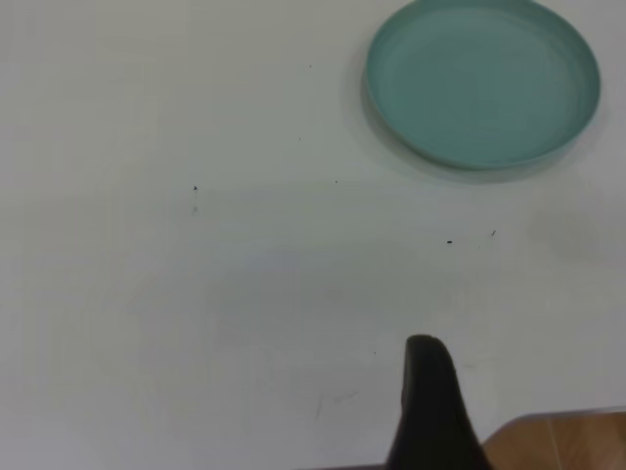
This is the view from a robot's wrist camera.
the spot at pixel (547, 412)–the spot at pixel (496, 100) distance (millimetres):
270
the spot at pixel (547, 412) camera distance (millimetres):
419
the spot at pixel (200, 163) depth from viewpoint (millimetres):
520
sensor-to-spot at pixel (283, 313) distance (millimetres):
457
